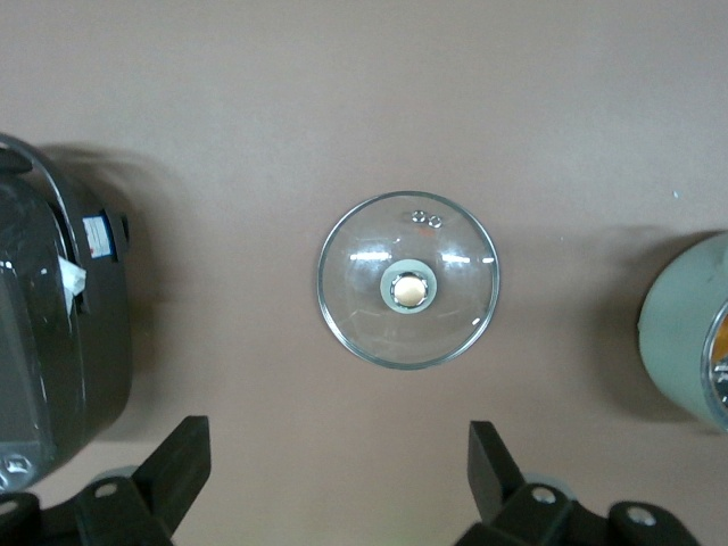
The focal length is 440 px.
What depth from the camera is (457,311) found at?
59.5 cm

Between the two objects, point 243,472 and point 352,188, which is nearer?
point 352,188

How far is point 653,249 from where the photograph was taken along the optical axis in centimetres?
57.4

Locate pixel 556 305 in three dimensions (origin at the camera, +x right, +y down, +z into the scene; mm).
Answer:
(254, 37, 590)

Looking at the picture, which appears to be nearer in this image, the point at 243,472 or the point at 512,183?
the point at 512,183

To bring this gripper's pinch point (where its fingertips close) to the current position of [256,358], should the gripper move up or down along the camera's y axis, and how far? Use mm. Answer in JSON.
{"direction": "down", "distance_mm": 51}

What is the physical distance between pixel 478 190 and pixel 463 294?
0.449 ft

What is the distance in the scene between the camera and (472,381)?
61.2 cm

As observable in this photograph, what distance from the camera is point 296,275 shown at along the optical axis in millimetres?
593

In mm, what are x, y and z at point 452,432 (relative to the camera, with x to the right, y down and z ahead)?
(120, 221, 626)

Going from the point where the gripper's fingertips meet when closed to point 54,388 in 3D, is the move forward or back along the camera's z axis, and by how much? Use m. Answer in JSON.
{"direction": "forward", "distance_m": 0.287}

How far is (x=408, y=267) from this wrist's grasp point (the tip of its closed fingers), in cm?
40.1

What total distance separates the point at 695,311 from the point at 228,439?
0.62 metres

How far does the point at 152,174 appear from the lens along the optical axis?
57.3 centimetres

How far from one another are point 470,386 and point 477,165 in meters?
0.30

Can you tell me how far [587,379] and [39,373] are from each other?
657 millimetres

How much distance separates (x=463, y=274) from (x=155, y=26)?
499 mm

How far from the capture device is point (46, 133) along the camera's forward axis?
0.57 m

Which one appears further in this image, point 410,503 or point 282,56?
point 410,503

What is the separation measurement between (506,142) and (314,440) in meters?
0.48

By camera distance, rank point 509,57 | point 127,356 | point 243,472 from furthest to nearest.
point 243,472 > point 127,356 > point 509,57

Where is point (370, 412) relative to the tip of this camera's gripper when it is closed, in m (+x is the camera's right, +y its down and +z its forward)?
(0.014, 0.128, 0.460)

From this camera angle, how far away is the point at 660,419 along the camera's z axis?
61.4 cm

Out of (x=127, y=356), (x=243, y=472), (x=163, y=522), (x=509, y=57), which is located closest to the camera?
(x=163, y=522)

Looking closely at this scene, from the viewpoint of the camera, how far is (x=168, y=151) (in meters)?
0.57

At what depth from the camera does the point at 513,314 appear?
59.4cm

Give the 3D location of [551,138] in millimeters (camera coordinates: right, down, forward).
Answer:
(231, -176, 553)
